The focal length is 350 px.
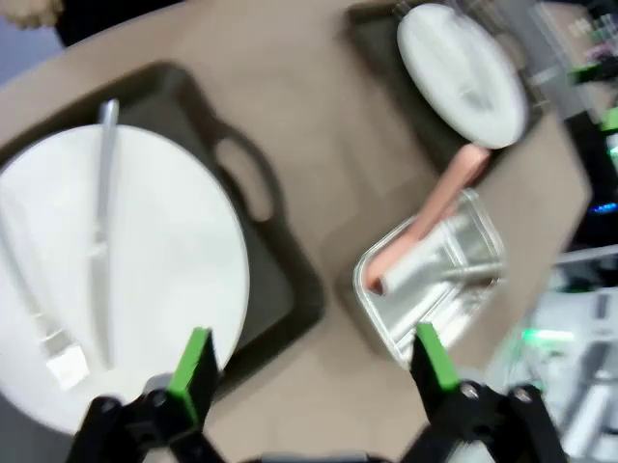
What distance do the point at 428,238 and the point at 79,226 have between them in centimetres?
32.1

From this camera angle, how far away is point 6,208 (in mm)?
217

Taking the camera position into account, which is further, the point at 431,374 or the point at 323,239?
the point at 323,239

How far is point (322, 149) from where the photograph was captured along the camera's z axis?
36.3 centimetres

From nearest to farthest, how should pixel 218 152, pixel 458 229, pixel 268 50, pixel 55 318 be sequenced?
1. pixel 55 318
2. pixel 218 152
3. pixel 268 50
4. pixel 458 229

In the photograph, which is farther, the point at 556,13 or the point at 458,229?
the point at 556,13

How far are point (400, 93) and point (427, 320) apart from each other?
0.287 m

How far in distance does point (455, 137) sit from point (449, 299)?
8.91 inches

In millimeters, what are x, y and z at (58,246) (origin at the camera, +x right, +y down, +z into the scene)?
(-205, 8, 237)

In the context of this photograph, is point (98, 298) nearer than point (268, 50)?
Yes

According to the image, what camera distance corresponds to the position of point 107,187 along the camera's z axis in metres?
0.257

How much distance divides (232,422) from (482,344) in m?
0.326

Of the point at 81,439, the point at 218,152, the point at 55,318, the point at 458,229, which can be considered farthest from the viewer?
the point at 458,229

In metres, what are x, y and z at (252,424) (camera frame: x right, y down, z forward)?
(-0.051, 0.171, 0.286)

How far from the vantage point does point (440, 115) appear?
1.457 feet

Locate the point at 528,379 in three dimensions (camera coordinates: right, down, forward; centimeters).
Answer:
(51.4, 33.3, 65.9)

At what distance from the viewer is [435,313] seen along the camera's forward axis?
0.372 m

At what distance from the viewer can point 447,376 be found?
0.099 m

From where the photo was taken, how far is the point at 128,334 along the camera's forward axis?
251mm

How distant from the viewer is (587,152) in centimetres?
127.5

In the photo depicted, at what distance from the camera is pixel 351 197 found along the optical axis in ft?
1.202

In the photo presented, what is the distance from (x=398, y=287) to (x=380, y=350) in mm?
71

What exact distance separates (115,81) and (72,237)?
0.462 ft
